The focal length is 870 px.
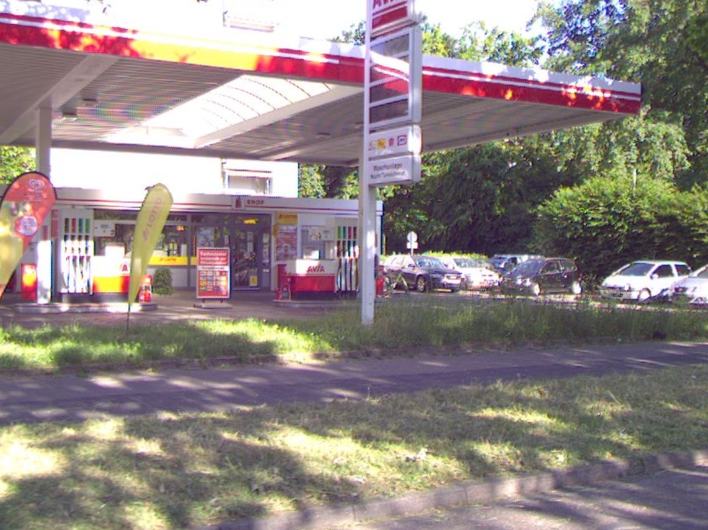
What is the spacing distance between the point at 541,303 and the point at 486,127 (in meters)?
9.59

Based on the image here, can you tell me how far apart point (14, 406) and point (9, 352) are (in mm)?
2875

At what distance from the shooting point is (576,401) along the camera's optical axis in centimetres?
959

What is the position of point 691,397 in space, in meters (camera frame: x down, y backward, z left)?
(1.45, -10.37, -3.81)

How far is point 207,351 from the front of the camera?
1248 cm

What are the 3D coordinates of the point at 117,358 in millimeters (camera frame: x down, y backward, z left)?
(1239, -11671, 3248)

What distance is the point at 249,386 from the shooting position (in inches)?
404

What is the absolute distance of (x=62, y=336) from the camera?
490 inches

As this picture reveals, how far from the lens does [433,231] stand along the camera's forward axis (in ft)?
219

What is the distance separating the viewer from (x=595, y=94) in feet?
67.2

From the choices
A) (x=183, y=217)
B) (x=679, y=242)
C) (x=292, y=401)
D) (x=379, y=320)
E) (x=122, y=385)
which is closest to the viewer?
(x=292, y=401)

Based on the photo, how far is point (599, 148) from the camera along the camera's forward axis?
163 feet

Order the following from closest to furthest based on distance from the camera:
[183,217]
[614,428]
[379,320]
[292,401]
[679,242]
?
[614,428] < [292,401] < [379,320] < [183,217] < [679,242]

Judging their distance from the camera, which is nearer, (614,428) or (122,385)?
(614,428)

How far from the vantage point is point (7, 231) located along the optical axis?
12687 millimetres

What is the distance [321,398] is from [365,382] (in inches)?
45.2

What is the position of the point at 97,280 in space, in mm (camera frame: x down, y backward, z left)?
(353, -20349, 6183)

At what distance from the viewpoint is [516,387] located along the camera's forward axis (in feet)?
33.5

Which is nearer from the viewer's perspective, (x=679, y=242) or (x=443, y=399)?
(x=443, y=399)

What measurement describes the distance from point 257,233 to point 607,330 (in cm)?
1498

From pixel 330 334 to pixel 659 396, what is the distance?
5.49m

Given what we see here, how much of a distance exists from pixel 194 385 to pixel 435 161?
63.5 meters

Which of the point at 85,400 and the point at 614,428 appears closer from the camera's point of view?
the point at 614,428
